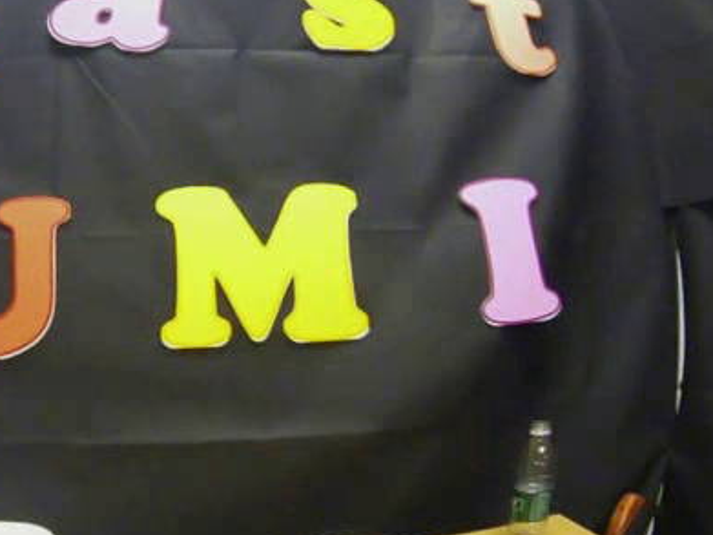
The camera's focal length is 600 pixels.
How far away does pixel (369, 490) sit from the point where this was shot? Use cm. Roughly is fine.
Roughly 87 cm from the viewpoint.

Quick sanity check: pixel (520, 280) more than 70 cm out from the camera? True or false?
True

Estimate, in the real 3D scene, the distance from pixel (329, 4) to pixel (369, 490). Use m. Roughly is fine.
About 0.94 m apart.

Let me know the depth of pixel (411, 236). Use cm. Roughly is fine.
95 cm from the camera.

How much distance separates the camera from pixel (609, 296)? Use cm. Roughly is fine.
Approximately 97 cm.

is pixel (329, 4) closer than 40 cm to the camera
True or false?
False

